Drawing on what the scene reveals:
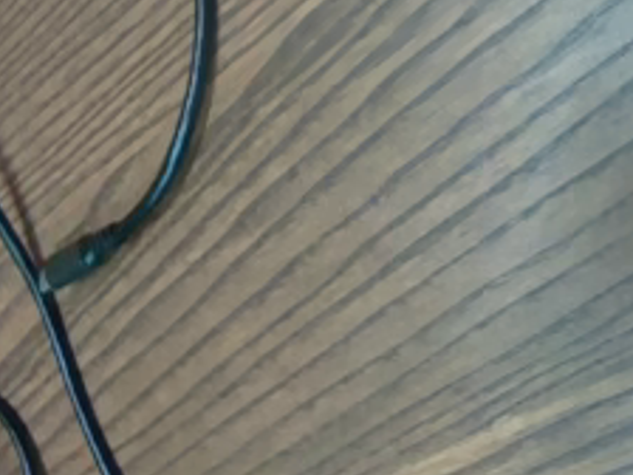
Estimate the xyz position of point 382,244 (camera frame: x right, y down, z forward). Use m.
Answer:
(0.019, 0.002, 0.250)

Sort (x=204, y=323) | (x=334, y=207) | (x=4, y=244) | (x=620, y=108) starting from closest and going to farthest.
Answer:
1. (x=620, y=108)
2. (x=334, y=207)
3. (x=204, y=323)
4. (x=4, y=244)

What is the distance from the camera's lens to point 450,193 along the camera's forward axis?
236 millimetres

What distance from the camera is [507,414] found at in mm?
240

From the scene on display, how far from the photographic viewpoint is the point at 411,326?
0.250 metres

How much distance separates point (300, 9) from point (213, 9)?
2.9 centimetres

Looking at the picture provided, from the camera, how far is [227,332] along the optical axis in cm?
28.5

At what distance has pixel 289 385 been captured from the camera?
277 mm

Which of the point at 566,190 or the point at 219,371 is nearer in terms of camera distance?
the point at 566,190

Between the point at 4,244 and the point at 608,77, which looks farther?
the point at 4,244

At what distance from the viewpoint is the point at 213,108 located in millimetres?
271

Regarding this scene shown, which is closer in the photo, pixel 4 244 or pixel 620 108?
pixel 620 108

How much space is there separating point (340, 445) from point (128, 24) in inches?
5.44

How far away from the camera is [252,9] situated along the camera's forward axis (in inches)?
10.14

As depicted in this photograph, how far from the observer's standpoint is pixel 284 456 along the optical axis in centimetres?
28.3

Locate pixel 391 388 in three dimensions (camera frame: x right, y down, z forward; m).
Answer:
(0.022, 0.042, 0.258)

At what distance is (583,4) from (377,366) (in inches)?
4.46

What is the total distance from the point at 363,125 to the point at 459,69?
32 mm

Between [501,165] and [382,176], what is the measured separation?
3.4 centimetres

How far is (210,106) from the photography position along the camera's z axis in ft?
0.891

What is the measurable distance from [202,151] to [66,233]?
63mm

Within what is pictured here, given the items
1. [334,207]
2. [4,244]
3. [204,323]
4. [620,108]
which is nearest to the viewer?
[620,108]

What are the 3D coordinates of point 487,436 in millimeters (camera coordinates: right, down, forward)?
(47, 54, 244)
